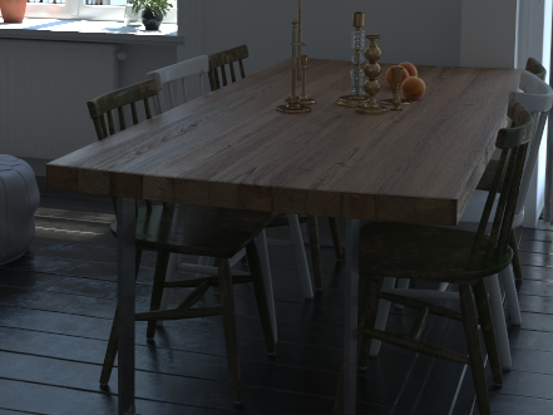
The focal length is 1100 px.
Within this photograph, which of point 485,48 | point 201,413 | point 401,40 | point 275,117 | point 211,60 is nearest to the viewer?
point 201,413

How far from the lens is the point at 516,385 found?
129 inches

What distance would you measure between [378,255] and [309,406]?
477 millimetres

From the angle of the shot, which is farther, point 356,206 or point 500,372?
point 500,372

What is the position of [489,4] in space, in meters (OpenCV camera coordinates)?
(0.88, -0.83, 4.50)

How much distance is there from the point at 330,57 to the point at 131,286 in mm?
2295

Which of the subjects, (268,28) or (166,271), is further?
(268,28)

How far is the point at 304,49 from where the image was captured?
4.98 m

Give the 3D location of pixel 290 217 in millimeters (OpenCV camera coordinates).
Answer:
(48, 31, 3854)

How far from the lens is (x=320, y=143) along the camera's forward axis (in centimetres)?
305

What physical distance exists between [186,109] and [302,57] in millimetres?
438

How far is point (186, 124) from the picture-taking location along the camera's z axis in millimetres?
3273

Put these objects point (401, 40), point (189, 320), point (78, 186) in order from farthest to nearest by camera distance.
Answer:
point (401, 40) > point (189, 320) > point (78, 186)

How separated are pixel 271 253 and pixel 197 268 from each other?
0.87 meters

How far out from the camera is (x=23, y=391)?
3200 mm

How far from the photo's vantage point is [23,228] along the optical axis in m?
4.29

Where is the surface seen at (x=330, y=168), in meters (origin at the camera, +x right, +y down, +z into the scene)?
(0.13, -0.10, 2.76)

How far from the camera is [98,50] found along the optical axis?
17.4 ft

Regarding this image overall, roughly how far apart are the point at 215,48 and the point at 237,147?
2.19m

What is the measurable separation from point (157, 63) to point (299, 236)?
178cm

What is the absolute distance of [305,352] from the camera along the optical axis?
349 centimetres

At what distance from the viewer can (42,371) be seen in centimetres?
333

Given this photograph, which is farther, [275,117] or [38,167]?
[38,167]
